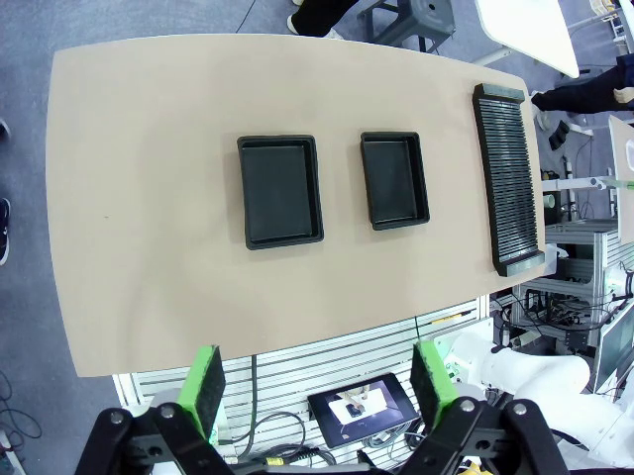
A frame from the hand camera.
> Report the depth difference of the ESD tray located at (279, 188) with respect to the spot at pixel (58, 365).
-0.568 metres.
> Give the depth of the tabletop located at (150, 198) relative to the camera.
The depth is 0.547 metres.
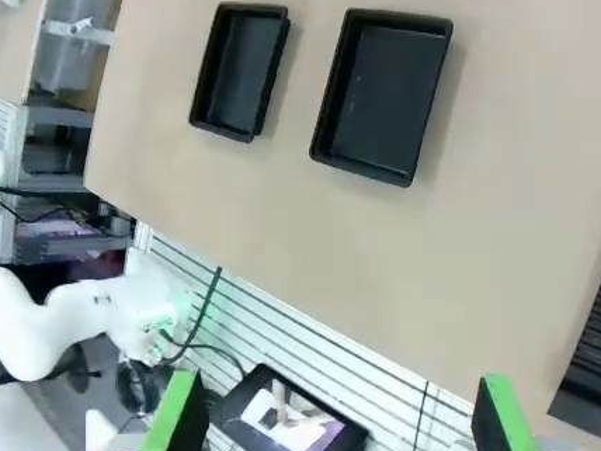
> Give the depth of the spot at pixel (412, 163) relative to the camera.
The depth is 0.520 metres.
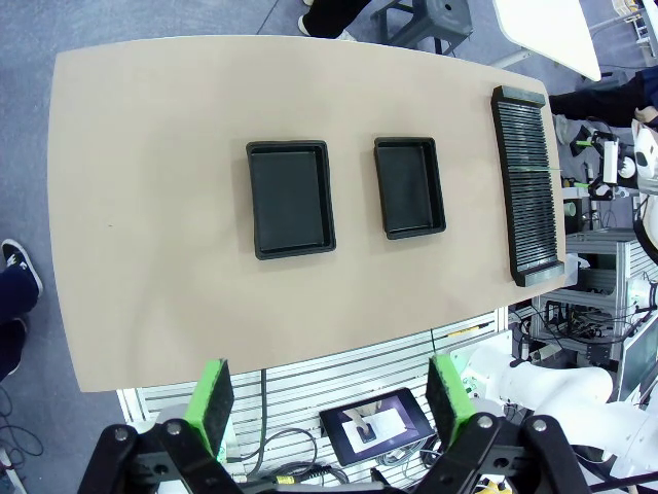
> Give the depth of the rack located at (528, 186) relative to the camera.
The depth is 0.813 metres.
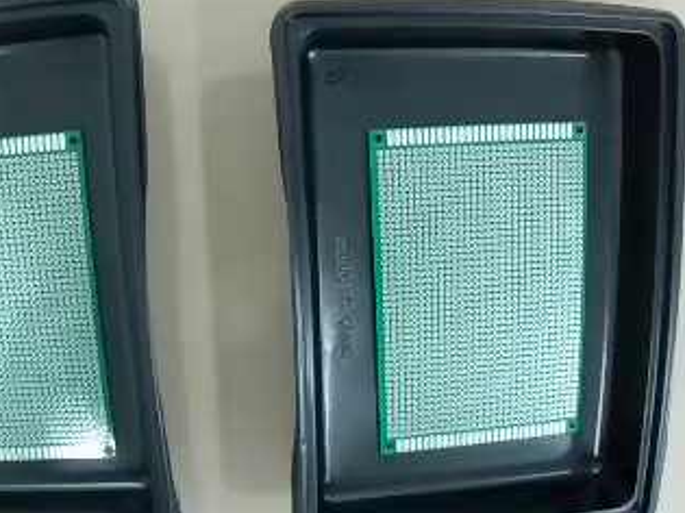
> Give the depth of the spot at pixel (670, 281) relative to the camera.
The depth is 0.255 metres.
